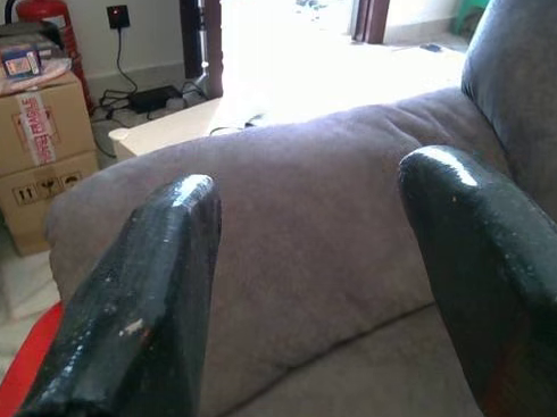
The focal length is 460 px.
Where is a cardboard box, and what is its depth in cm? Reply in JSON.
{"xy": [36, 128], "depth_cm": 100.7}
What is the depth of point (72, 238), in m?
0.415
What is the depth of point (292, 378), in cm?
43.5
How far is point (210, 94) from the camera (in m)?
1.128
